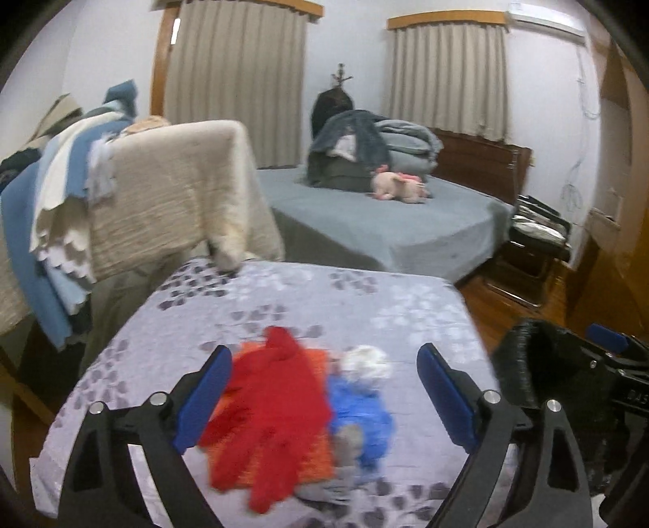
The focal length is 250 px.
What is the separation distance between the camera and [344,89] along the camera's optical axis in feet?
7.990

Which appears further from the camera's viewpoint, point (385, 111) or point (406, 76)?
point (385, 111)

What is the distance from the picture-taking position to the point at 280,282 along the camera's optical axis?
44.9 centimetres

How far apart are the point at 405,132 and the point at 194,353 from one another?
1571 millimetres

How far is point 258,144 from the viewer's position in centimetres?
228.1

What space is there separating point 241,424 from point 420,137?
63.59 inches

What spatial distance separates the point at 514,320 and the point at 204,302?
152.2cm

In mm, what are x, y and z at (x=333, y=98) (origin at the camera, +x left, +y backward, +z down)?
(-112, -2367, -2075)

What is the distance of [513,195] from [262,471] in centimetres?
255.2

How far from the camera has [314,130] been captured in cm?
255.6

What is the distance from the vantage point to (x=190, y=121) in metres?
1.724

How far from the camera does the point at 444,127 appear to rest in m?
2.055

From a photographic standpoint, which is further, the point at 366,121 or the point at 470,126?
the point at 470,126

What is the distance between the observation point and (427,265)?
0.902 meters

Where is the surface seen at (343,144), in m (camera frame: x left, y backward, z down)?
(-0.115, -1.311, -0.772)

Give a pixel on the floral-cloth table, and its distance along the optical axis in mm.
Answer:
(365, 300), 416 mm

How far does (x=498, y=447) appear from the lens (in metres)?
0.043

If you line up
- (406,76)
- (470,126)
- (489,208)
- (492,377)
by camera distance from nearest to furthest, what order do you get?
(492,377), (489,208), (470,126), (406,76)
